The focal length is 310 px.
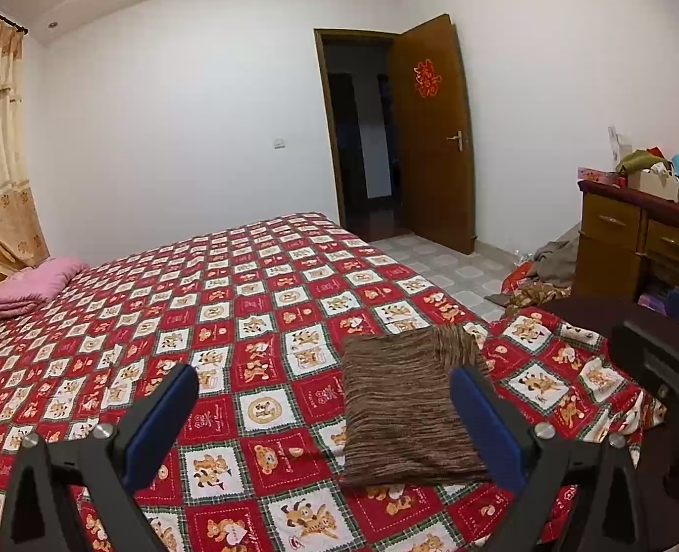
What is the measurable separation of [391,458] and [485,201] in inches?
92.36

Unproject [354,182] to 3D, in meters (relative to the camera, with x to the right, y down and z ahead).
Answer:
(0.220, -1.354, 4.254)

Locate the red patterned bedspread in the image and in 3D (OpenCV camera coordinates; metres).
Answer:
(232, 319), at (-0.242, 0.099, 0.653)

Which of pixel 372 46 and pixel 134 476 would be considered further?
pixel 372 46

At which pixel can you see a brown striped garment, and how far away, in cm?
[405, 403], 34.4 cm

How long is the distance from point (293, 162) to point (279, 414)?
7.513ft

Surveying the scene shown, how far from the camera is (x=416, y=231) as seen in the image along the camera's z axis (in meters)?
3.010

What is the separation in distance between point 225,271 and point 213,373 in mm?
520

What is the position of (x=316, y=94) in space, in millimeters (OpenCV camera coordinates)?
(-174, -1532, 2234)

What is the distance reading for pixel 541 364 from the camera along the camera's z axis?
0.380m

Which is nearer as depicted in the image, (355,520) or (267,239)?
(355,520)

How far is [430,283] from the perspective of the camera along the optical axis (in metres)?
0.704

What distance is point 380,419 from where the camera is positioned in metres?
0.322

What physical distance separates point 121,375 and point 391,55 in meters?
3.190

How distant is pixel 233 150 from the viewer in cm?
213.1

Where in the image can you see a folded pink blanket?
[34,284]

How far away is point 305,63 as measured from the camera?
2.093 meters

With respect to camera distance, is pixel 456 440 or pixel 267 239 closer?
pixel 456 440

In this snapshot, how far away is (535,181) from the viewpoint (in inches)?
65.41

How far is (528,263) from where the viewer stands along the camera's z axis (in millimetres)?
1591
